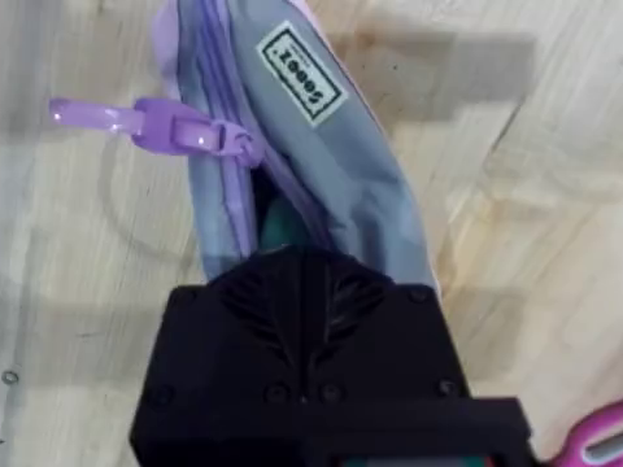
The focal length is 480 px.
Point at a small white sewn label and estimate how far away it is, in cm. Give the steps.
Position in the image: (316, 92)
Edge pixels: (269, 33), (332, 112)
Apparent span = √((332 - 269)² + (112 - 33)²) = 101 px
Real span ≈ 4.2 cm
Depth = focal length × real span / apparent span = 480 × 4.2 / 101 = 20.0 cm
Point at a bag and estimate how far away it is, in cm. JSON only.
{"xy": [268, 118], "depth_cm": 20.4}
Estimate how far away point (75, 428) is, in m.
0.350
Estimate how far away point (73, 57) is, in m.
0.245
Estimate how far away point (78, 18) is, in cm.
23.7
